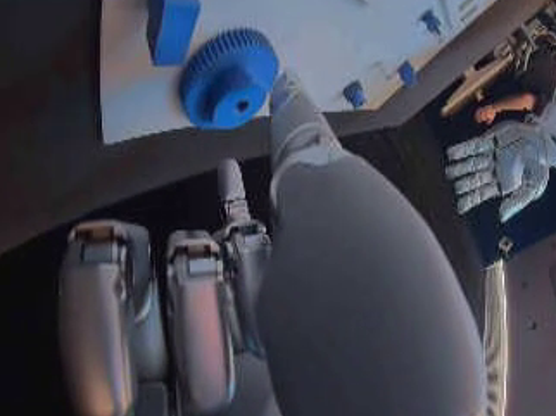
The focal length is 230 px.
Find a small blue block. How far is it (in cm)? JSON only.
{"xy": [171, 12], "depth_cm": 5.4}
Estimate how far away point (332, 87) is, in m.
0.230
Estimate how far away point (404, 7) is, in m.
0.159
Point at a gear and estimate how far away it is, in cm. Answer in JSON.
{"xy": [230, 76], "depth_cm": 11.2}
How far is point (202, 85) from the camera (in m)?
0.111
